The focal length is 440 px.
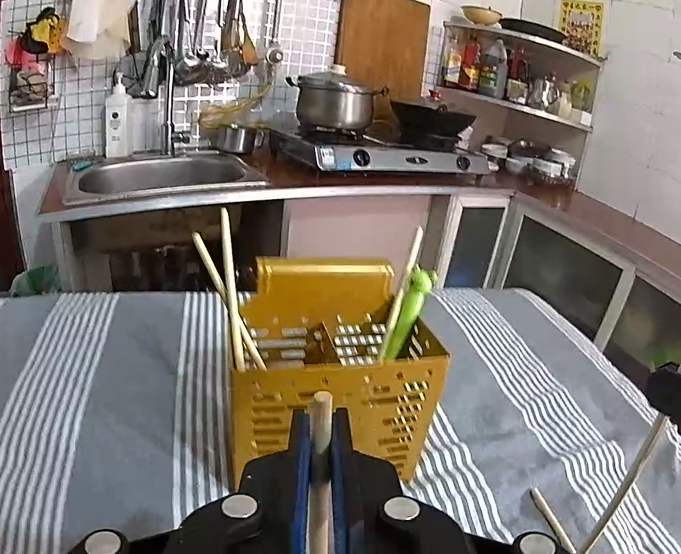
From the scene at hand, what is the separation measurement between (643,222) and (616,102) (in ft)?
1.806

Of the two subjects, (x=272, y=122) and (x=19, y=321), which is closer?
(x=19, y=321)

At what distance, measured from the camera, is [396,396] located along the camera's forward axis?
294mm

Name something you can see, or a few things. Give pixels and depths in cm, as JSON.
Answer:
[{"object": "yellow caddy", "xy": [359, 392], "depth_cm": 28.3}]

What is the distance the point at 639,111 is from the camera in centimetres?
148.9

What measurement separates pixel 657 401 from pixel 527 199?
147.7 centimetres

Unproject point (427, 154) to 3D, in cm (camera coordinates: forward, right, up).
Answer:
(135.9, 28.3, 39.6)

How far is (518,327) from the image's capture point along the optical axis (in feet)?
1.945

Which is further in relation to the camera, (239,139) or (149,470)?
(239,139)

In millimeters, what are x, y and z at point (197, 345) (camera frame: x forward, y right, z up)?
(462, -158, -74)

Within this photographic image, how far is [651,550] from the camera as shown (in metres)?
0.270

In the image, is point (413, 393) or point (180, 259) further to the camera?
point (180, 259)

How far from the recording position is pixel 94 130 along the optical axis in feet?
4.077

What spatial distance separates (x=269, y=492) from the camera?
0.275 ft

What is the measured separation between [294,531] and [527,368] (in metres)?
0.501

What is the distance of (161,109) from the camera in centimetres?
127.5

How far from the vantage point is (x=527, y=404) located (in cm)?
44.6

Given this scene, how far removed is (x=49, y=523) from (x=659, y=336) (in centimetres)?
151.4
